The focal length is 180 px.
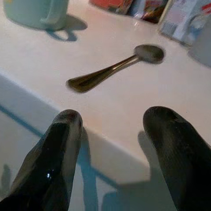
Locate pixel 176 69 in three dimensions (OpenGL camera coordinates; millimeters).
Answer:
(106, 55, -267)

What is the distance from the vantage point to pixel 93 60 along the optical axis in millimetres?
203

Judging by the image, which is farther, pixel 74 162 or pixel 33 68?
pixel 33 68

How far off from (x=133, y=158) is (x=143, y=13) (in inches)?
18.28

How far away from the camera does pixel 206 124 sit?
17.3 centimetres

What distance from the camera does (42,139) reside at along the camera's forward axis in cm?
7.3

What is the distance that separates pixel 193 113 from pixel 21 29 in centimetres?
21.3

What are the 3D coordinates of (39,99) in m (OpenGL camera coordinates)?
(-0.048, 0.005, -0.128)

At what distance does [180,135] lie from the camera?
0.234 ft

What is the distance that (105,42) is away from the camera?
0.856 feet

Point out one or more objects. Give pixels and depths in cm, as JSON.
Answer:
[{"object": "spoon", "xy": [113, 67], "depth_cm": 19.8}]

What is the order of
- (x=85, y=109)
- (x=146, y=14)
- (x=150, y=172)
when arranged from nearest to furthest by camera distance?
(x=150, y=172) → (x=85, y=109) → (x=146, y=14)

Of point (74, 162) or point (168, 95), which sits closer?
point (74, 162)

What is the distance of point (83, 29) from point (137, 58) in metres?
0.10

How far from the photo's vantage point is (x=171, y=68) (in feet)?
0.86

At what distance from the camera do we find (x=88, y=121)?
12.5 centimetres

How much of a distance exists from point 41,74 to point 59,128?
0.09m

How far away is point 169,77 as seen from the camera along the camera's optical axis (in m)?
0.23
